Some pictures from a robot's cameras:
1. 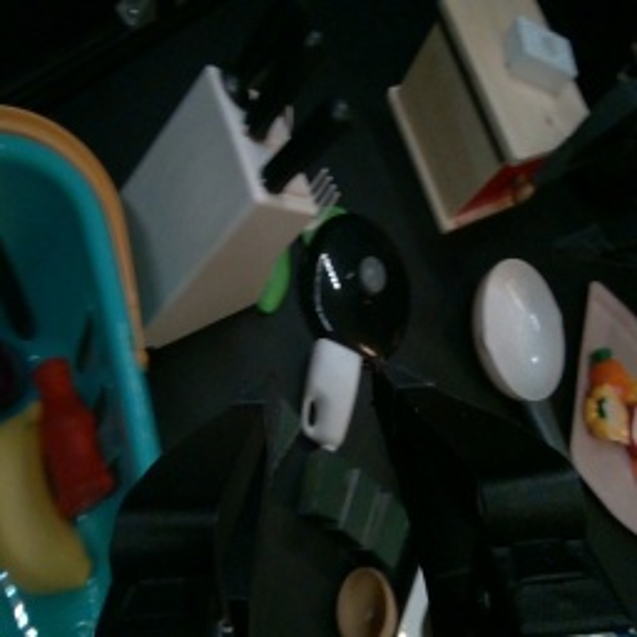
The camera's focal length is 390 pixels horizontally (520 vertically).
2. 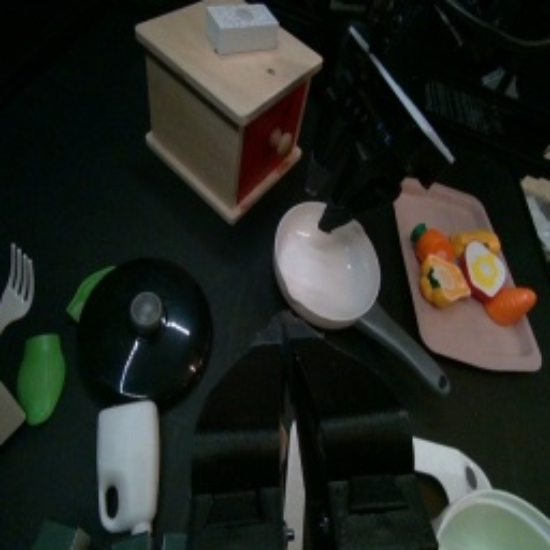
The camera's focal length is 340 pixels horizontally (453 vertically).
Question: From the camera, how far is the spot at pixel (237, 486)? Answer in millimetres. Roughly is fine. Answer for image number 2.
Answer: 70 millimeters

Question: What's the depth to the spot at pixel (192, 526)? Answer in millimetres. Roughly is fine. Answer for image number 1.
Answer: 70 millimeters

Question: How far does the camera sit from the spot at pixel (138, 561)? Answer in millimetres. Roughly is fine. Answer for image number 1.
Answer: 68 millimeters

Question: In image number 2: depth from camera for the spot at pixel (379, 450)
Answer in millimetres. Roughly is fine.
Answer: 71 millimeters

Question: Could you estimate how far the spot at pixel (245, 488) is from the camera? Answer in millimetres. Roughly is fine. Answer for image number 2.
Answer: 70 millimeters

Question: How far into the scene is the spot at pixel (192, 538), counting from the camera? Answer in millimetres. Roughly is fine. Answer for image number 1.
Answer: 69 millimeters

